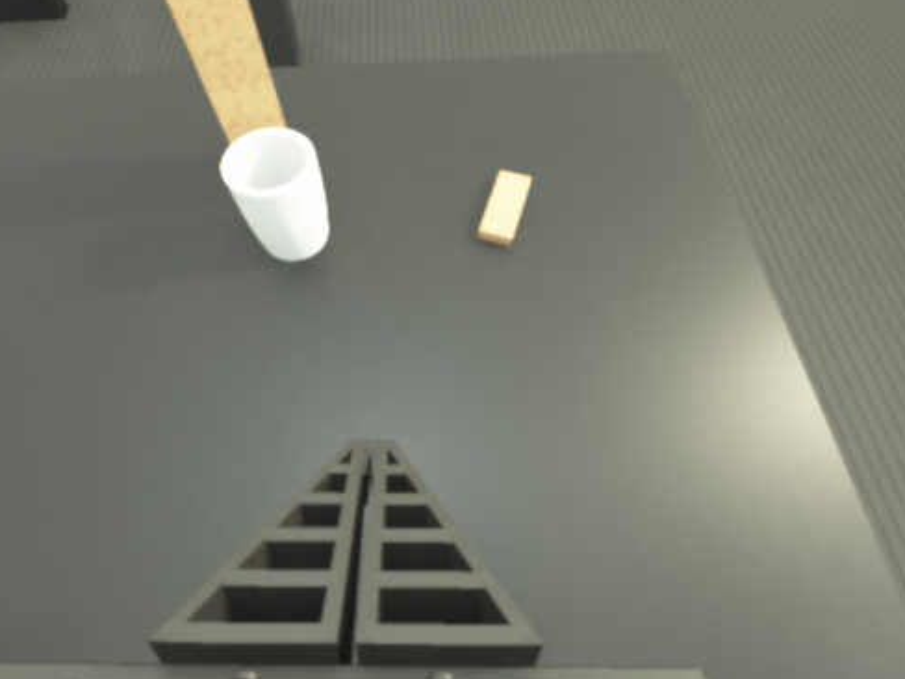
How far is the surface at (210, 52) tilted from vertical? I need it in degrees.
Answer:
0
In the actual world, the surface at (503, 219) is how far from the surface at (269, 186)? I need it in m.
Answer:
0.140
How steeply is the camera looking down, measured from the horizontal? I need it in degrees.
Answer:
61
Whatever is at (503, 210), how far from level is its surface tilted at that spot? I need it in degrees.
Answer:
0
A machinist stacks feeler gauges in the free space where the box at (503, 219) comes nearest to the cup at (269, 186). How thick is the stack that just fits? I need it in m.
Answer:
0.091
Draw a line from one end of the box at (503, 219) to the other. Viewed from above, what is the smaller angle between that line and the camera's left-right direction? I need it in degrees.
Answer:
74
